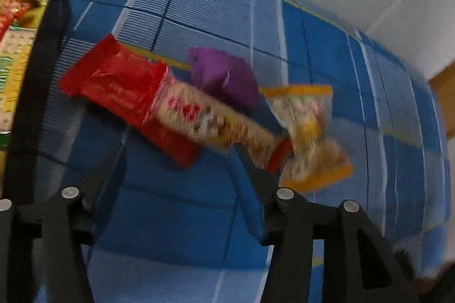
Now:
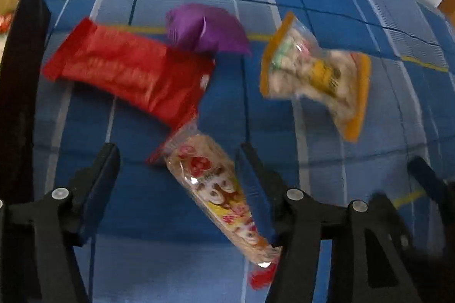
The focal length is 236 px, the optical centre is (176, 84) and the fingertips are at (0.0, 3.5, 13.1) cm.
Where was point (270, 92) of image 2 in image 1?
[266, 146]
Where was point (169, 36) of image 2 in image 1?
[193, 78]
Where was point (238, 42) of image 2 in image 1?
[252, 98]
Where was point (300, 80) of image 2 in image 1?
[293, 142]
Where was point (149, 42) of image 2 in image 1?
[170, 78]
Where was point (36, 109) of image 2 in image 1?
[44, 117]
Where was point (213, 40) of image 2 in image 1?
[231, 92]
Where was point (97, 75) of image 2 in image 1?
[117, 102]
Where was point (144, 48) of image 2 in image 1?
[164, 84]
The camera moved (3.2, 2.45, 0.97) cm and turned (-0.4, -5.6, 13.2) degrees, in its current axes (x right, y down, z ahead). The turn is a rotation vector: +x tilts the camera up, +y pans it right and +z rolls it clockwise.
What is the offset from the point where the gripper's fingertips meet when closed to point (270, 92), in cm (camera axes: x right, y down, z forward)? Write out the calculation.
In image 1: (266, 146)
Lens distortion: too large to triangulate
Depth by eye ≈ 14.2 cm
Right of the camera ≈ 6.0 cm
Down from the camera ≈ 0.5 cm
From the fingertips = (right, down, depth) - fingertips = (6.0, 0.5, 14.2) - (0.0, 3.5, 13.1) = (6.0, -3.0, 1.1) cm
If I closed now, would that point be between the fingertips? no
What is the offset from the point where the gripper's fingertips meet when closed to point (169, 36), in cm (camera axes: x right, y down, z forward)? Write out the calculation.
In image 1: (193, 78)
Lens distortion: small
Corrected for the turn = (193, 78) rotated by (0.4, 5.6, -13.2) degrees = (214, 70)
Parallax in x = 214 - 169 = 45 px
Pixels from centre = 214 - 176 = 38 px
Depth = (focal length × move right - pixels from centre × move ahead) / parallax = (236 × 3.2 - 38 × 0.97) / 45 = (755.2 - 36.86) / 45 = 718.34 / 45 = 16.0 cm
Right of the camera = (x - centre x) × depth / focal length = (169 - 176) × 16.0 / 236 = -0.5 cm
Down from the camera = (y - centre y) × depth / focal length = (36 - 84) × 16.0 / 236 = -3.3 cm
From the fingertips = (right, down, depth) - fingertips = (-0.5, -3.3, 16.0) - (0.0, 3.5, 13.1) = (-0.5, -6.8, 2.9) cm
If I closed now, would that point be between the fingertips? no
